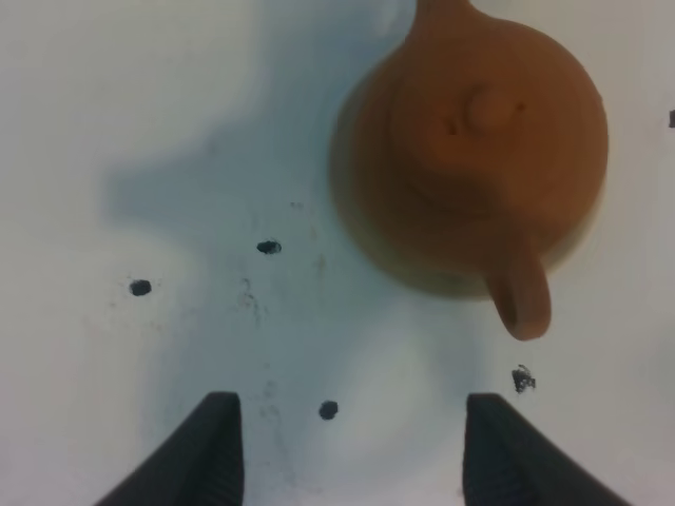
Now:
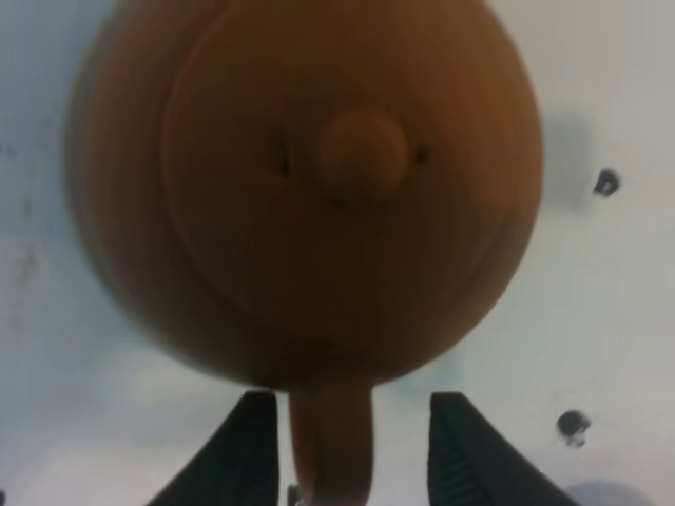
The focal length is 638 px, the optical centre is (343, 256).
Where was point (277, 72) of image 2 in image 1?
[428, 93]
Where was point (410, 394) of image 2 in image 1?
[576, 284]
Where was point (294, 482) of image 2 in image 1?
[514, 359]
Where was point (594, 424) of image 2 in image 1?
out of view
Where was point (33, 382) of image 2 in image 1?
[340, 327]
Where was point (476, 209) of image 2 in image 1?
[556, 124]
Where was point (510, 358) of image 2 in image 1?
[642, 242]
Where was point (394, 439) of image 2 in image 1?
[575, 317]
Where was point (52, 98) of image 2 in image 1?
[312, 166]
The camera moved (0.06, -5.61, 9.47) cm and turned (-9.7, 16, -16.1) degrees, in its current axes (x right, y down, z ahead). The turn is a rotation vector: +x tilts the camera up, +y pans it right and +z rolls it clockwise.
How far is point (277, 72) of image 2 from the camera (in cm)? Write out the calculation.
Match in image 1: (428, 93)
Lens distortion: small
Without the rotation = (428, 93) rotated by (9.7, -16, 16.1) degrees = (310, -19)
Shift in y = -19 - 72 = -91 px
Pixels from centre = -19 - 256 = -275 px
Depth = (focal length * move down - pixels from centre * move ahead) / shift = (638 * (-5.61) - (-275) * 9.47) / (-91) = (-3579.18 - (-2604.25)) / (-91) = -974.93 / (-91) = 10.7 cm
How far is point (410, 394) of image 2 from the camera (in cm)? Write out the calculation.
Match in image 1: (576, 284)
Lens distortion: small
Without the rotation = (576, 284) rotated by (9.7, -16, 16.1) degrees = (389, 214)
Shift in y = 214 - 394 = -180 px
Pixels from centre = 214 - 256 = -42 px
Depth = (focal length * move down - pixels from centre * move ahead) / shift = (638 * (-5.61) - (-42) * 9.47) / (-180) = (-3579.18 - (-397.74)) / (-180) = -3181.44 / (-180) = 17.7 cm
